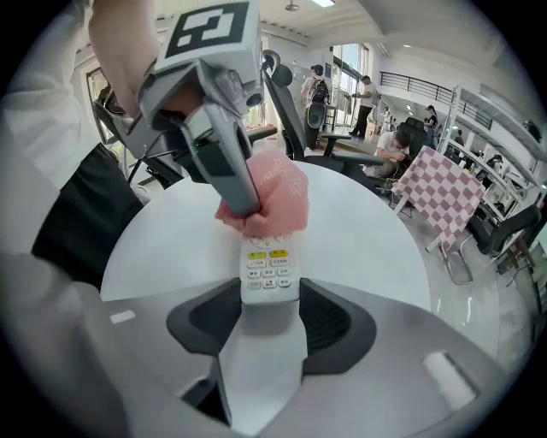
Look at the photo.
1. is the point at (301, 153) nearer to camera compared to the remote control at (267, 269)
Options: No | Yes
No
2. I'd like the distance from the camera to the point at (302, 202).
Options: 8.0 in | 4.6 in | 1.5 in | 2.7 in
4.6 in
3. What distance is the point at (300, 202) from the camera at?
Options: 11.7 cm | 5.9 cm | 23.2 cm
11.7 cm
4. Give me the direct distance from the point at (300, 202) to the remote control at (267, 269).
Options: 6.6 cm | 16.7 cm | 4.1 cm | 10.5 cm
6.6 cm
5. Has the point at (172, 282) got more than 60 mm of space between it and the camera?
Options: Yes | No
Yes
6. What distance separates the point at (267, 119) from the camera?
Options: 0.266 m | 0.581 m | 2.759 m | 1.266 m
2.759 m
